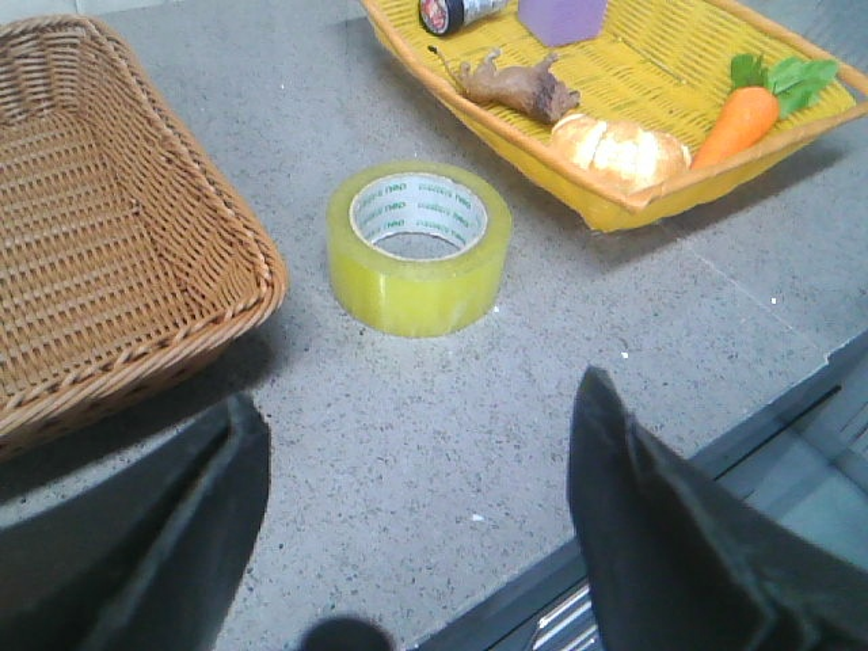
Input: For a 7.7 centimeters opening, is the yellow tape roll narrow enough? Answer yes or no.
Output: No.
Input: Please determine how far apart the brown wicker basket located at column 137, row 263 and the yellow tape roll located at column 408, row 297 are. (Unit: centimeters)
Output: 16.6
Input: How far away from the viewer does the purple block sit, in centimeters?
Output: 62.6
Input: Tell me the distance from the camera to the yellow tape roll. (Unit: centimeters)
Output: 36.8
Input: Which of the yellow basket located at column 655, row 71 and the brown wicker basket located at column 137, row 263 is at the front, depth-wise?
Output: brown wicker basket
